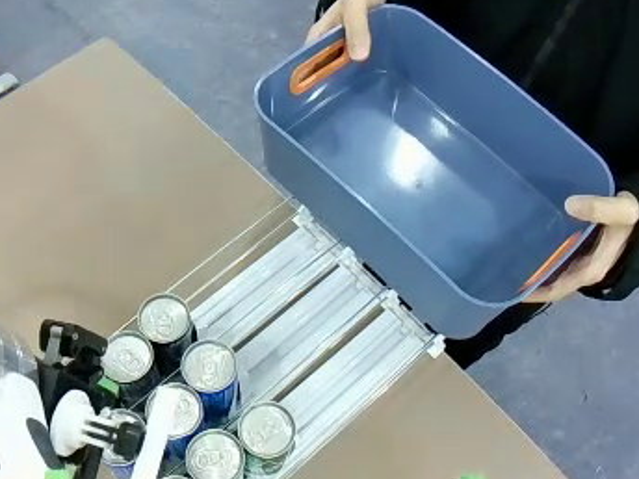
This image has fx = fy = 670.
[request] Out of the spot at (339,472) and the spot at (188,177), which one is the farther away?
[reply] The spot at (188,177).
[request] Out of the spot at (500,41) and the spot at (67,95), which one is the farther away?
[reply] The spot at (67,95).
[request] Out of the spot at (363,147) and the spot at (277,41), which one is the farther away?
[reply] The spot at (277,41).
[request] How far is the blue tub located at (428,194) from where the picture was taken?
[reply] 63.1 centimetres.
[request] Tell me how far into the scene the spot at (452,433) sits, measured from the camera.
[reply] 72.4 centimetres.
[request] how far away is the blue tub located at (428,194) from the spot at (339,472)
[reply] 31.0 centimetres.
